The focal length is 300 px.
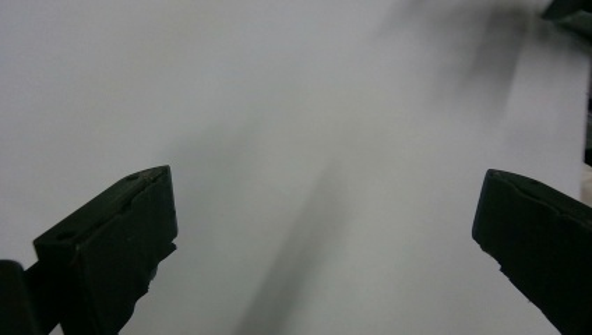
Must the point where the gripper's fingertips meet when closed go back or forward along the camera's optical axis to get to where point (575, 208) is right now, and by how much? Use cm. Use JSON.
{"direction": "back", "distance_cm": 4.6}

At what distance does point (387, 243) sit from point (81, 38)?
0.28m

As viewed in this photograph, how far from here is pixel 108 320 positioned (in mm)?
62

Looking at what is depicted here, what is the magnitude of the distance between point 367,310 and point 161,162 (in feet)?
0.55

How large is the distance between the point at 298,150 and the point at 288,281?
9.2 cm

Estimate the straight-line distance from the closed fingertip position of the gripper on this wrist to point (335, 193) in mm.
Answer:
104

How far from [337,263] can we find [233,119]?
127 mm

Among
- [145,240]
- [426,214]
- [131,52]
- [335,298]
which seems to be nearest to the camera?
[145,240]

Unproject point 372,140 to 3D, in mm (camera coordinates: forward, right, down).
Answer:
(236, 59, -21)

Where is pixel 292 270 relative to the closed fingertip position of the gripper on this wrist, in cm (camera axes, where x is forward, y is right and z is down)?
(7.7, -1.2, 5.7)

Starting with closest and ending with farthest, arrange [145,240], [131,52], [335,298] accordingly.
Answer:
1. [145,240]
2. [335,298]
3. [131,52]

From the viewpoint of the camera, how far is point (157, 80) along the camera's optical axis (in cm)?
23.4

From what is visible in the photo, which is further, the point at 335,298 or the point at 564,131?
the point at 564,131

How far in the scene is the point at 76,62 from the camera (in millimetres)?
232

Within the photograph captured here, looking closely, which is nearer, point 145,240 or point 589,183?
point 145,240

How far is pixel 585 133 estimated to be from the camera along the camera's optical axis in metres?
0.27

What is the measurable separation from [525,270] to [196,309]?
163 mm

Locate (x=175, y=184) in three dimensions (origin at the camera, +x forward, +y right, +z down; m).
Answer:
(0.203, -0.081, 0.011)

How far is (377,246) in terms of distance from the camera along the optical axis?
7.99 inches

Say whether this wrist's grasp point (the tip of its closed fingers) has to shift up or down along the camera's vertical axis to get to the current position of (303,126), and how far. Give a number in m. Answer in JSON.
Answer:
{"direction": "up", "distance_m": 0.039}

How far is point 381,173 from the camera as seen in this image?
0.23 meters

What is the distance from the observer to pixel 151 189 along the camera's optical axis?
0.254 ft

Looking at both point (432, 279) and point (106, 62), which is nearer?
point (432, 279)

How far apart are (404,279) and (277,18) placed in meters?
0.24

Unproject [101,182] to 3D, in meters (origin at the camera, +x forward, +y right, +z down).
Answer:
(0.198, -0.128, 0.009)

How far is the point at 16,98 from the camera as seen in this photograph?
0.21m

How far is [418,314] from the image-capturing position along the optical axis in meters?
0.19
